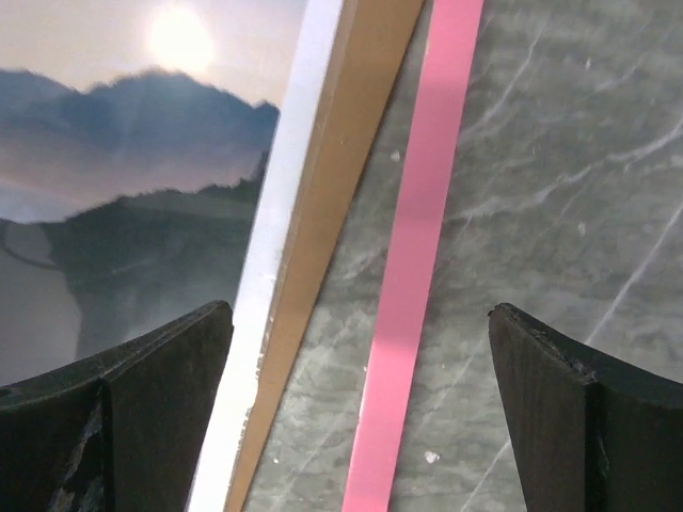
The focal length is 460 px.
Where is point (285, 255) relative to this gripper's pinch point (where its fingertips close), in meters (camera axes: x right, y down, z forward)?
(-0.032, -0.018, 0.070)

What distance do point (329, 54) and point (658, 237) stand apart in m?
0.175

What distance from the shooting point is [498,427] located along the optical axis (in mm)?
218

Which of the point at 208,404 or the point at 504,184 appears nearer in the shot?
the point at 208,404

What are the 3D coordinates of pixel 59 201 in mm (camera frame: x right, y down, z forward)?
(-132, -26, 226)

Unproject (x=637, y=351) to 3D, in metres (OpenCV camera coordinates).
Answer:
(0.141, 0.046, 0.209)

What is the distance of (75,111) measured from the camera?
0.222 m

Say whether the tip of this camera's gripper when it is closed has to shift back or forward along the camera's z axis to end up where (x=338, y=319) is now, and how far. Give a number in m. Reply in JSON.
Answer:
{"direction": "forward", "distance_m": 0.072}

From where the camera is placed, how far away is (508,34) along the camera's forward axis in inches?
8.07

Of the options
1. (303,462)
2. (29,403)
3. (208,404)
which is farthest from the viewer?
(303,462)

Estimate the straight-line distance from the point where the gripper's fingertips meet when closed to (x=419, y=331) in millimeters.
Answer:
76

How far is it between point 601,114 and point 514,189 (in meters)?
0.052

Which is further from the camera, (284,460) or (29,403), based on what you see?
(284,460)

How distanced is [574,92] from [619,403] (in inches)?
7.10

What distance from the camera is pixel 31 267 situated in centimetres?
23.0

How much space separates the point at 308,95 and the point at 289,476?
18.2cm

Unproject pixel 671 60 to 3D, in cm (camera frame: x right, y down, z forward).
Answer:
(15.2, -9.0, 19.9)

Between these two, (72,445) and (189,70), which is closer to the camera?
(72,445)

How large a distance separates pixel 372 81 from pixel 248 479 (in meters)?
0.200

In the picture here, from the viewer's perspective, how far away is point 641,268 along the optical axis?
0.207 m

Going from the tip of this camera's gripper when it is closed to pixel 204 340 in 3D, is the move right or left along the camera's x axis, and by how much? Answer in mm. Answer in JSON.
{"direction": "left", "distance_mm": 43}

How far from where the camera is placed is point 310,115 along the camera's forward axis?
0.212 m

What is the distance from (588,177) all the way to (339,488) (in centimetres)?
19.1

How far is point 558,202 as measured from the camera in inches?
8.20

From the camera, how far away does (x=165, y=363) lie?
0.351ft

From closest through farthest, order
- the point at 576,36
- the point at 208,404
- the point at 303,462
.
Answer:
the point at 208,404, the point at 576,36, the point at 303,462

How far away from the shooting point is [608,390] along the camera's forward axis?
7.3 cm
